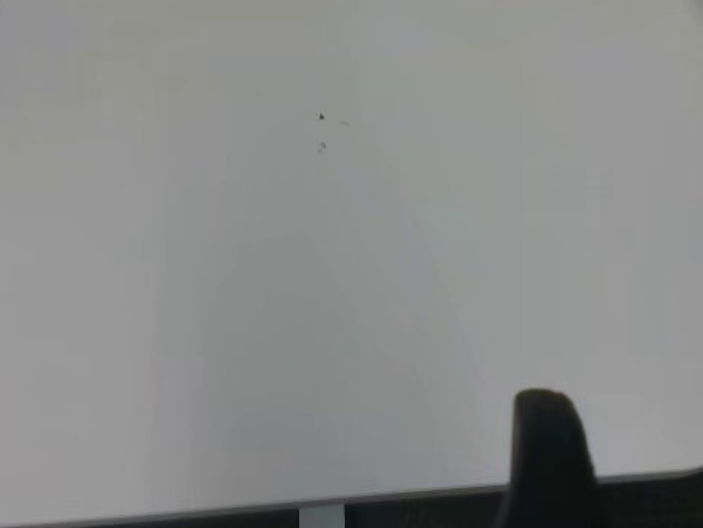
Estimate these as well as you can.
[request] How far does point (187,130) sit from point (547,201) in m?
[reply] 0.236 m
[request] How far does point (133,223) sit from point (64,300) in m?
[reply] 0.061 m
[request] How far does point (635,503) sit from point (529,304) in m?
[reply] 1.039 m
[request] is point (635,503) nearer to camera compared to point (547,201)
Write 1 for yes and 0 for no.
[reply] 0
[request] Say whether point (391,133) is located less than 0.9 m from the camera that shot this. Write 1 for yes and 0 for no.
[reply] 1
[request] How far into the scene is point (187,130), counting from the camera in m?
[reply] 0.594 m
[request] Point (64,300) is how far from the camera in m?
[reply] 0.550 m
